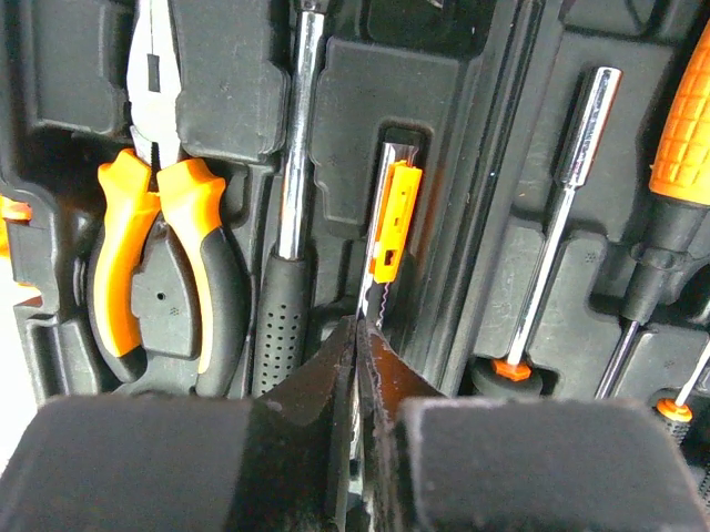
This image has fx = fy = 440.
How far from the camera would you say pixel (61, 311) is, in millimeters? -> 151 mm
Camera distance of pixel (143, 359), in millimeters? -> 173 mm
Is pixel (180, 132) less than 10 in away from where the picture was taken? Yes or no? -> Yes
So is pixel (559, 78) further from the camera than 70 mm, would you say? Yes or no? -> Yes
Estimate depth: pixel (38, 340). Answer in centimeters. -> 15.5 cm
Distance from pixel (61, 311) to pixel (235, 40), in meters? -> 0.110 m
